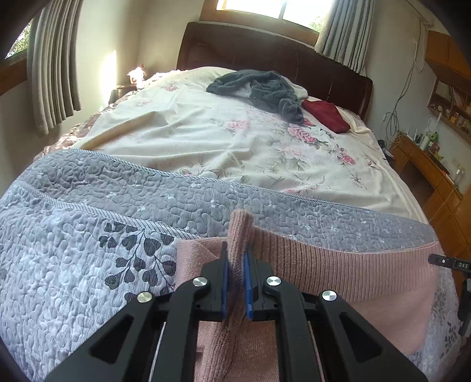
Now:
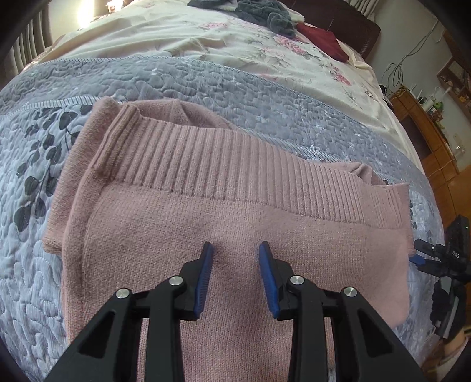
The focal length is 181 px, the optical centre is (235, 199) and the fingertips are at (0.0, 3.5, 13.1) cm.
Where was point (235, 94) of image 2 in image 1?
[273, 218]
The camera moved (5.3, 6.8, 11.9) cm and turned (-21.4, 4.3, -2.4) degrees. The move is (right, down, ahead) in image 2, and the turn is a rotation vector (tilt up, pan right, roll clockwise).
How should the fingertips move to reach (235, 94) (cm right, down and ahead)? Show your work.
Match in image 1: (273, 218)
Lens distortion: too large to triangulate
Estimated depth ≈ 25.1 cm
Right of the camera ≈ 0.0 cm
Down from the camera ≈ -16.6 cm
Offset = (right, down, depth) - fingertips = (0.0, -16.6, 25.1) - (0.0, 3.5, 13.1) = (0.0, -20.1, 12.0) cm
Between the fingers? no
